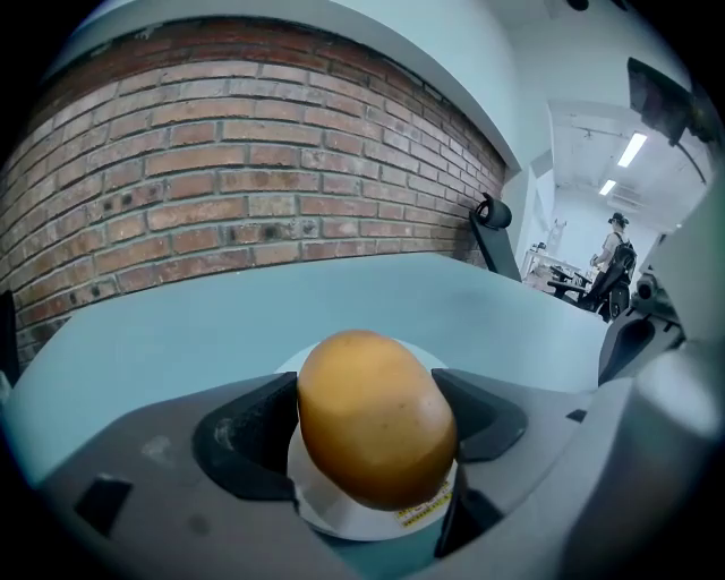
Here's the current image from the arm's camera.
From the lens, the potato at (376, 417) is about 5.6 centimeters away.
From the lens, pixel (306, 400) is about 6.9 centimeters away.
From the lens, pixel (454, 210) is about 74.6 centimeters away.
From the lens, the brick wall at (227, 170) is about 26.2 centimeters away.
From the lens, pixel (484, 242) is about 67.4 centimeters away.
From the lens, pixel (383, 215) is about 53.7 centimeters away.
